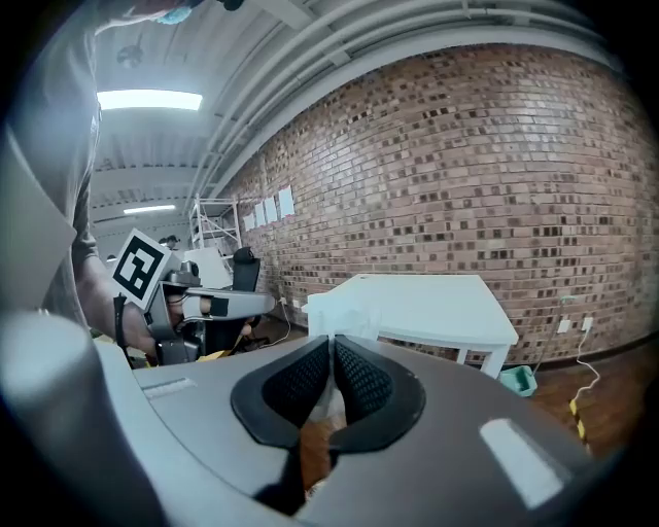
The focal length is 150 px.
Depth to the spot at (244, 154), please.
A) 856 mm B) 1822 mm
B) 1822 mm
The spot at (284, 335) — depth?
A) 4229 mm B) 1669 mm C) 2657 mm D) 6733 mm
B) 1669 mm
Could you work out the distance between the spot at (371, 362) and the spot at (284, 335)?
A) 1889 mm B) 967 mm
A) 1889 mm
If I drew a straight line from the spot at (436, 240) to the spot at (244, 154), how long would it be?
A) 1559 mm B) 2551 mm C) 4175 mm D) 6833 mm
B) 2551 mm
